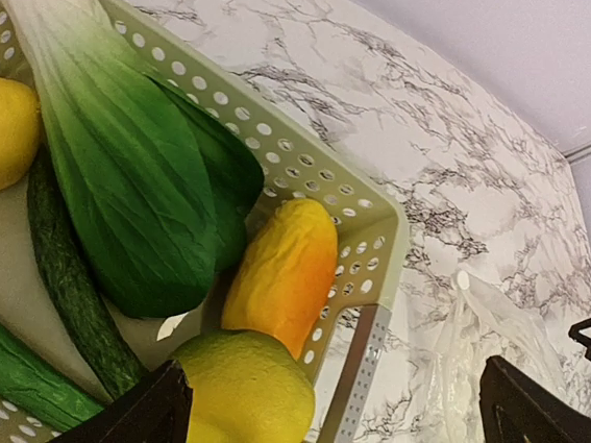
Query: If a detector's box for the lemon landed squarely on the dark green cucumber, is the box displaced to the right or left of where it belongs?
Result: left
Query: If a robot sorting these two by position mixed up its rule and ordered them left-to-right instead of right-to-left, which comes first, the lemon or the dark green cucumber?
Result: the dark green cucumber
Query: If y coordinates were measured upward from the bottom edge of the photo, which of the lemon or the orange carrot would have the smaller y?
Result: the lemon
